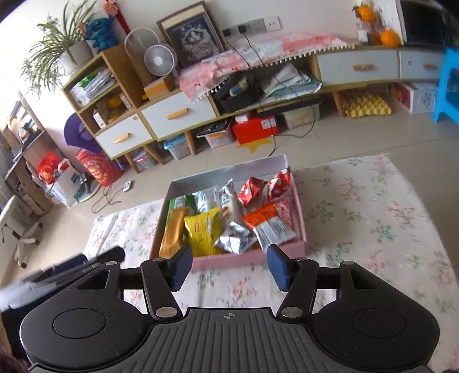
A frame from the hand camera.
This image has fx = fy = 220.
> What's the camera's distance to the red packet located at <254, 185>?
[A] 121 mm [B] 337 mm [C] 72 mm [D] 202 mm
[B]
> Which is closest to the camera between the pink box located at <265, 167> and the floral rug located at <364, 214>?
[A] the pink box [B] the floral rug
[B]
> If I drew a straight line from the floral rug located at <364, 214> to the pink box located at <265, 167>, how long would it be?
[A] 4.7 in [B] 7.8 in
[B]
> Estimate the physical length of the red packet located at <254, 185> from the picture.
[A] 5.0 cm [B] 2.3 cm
[A]
